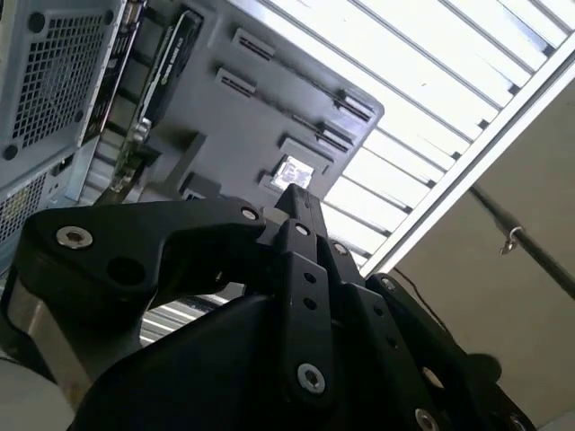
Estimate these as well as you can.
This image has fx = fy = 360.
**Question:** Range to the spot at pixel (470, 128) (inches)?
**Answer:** I'd say 14.4 inches.

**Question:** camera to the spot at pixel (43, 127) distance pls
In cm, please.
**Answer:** Around 24.4 centimetres.

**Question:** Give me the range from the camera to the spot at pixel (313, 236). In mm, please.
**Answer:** Approximately 120 millimetres.

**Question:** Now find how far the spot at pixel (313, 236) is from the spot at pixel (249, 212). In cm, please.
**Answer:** About 2.3 centimetres, straight-line.

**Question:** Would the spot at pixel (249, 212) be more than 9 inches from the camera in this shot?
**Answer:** No.

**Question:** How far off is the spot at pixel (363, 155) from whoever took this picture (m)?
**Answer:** 0.382 metres.

